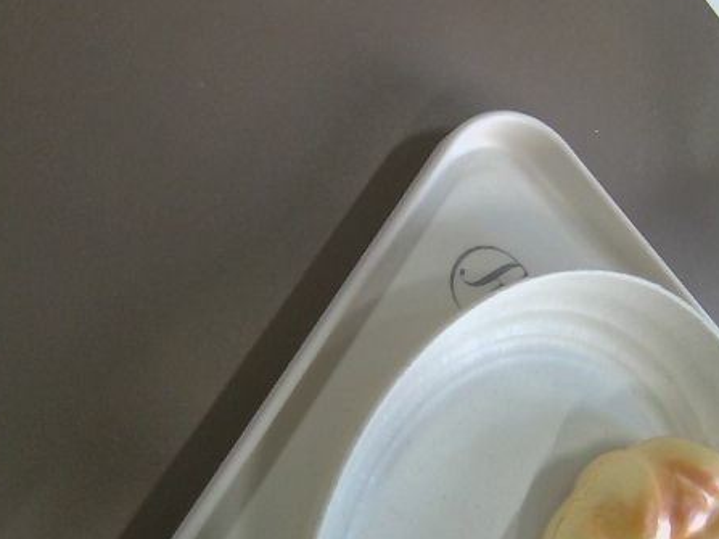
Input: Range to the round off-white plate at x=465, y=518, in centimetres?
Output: Around 20 centimetres.
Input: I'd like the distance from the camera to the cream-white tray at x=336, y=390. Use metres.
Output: Around 0.20 metres.
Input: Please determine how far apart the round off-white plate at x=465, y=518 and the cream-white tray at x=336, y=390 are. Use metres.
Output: Around 0.05 metres.
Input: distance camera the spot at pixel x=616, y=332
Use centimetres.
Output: Around 24 centimetres.
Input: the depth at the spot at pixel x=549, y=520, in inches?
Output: Around 8 inches.
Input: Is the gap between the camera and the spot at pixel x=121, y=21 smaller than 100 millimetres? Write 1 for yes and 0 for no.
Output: 0
